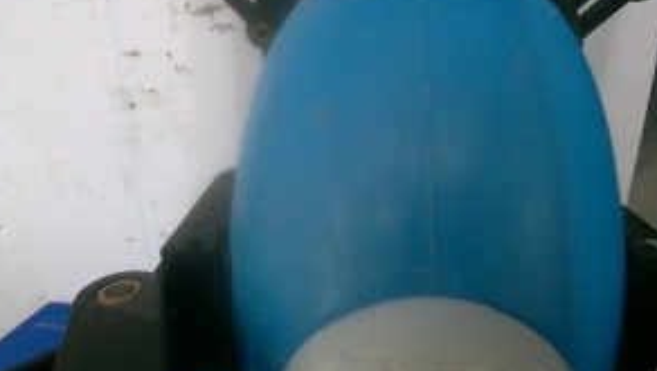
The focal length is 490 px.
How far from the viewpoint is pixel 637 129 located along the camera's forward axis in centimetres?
25.3

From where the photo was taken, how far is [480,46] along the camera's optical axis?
0.07 metres

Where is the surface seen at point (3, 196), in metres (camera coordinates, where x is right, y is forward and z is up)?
(-0.224, 0.343, -0.007)

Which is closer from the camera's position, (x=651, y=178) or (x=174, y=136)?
(x=174, y=136)

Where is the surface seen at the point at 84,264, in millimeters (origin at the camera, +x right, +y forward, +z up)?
(-171, 351, -55)

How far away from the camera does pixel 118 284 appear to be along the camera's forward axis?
0.07 meters

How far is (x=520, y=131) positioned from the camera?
0.214 ft

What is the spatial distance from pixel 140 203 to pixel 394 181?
0.956ft

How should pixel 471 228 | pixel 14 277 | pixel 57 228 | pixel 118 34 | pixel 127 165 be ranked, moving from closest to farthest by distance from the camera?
1. pixel 471 228
2. pixel 118 34
3. pixel 127 165
4. pixel 57 228
5. pixel 14 277

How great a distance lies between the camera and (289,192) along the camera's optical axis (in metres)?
0.07

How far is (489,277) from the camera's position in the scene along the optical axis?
6.3 cm

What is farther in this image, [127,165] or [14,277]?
[14,277]

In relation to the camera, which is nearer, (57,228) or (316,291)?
(316,291)

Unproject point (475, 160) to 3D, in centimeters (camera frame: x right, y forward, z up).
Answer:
(2.0, 6.4, 0.3)

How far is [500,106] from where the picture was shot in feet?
0.22

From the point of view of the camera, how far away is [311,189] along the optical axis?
6.8cm

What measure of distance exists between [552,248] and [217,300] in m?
0.05

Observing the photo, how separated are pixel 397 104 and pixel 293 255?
0.03 m

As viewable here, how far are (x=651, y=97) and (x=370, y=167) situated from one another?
435 mm

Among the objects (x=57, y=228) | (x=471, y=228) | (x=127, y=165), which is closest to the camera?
(x=471, y=228)

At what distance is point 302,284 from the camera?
0.219 ft

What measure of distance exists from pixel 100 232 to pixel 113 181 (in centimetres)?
4.2

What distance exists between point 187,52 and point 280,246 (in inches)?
9.48
